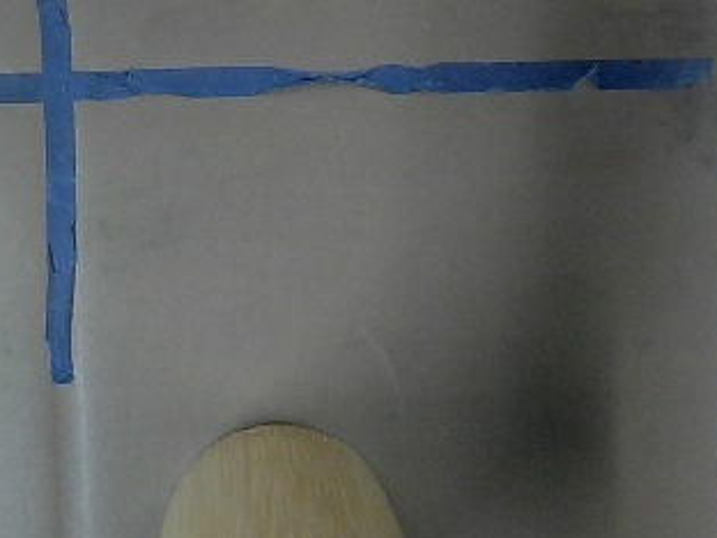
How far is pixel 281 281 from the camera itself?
1.188ft

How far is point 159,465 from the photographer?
1.201ft

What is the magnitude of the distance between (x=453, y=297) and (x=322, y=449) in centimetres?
6.9

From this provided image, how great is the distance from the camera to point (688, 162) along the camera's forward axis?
37.2 centimetres

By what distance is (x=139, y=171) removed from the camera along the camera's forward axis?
1.154ft

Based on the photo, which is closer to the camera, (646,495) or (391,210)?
(391,210)

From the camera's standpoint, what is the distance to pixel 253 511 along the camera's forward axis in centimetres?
28.8

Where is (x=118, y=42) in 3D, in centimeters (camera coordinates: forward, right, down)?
(34.5, -7.9, -7.5)

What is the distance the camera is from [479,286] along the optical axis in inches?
14.55

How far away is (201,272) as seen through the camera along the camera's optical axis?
0.359 metres

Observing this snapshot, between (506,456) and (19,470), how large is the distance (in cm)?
17.0

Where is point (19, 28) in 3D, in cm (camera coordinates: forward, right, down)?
(34.1, -11.2, -7.9)

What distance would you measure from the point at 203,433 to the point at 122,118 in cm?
11.2

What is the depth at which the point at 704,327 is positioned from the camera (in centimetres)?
38.0

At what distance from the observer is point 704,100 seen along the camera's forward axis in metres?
0.370

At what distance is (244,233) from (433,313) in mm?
70

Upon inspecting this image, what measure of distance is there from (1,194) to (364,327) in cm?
13.1

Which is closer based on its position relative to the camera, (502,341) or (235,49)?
(235,49)

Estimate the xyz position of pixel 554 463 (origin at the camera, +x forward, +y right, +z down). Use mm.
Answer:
(381, 68, 68)

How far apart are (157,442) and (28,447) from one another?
1.76 inches

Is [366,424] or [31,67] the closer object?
[31,67]
